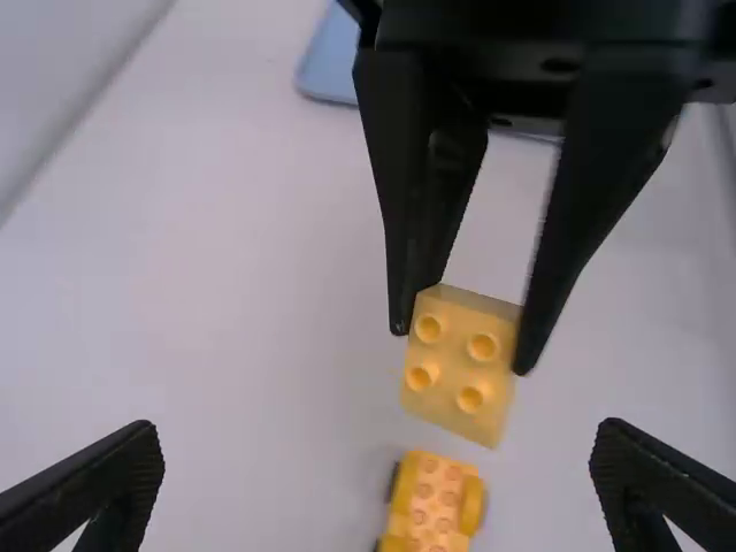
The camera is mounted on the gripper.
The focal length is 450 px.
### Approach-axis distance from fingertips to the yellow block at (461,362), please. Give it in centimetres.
The yellow block at (461,362): 3.2 cm.

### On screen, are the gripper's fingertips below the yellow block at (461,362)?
Yes.

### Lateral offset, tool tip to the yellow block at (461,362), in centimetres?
2.3 cm right, roughly.

